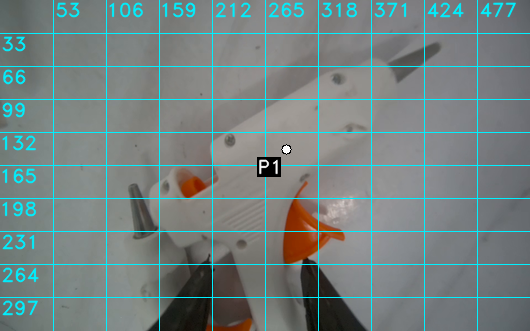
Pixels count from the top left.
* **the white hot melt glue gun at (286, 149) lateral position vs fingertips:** 0.4 in right.
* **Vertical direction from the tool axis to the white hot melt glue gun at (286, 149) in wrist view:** Up.
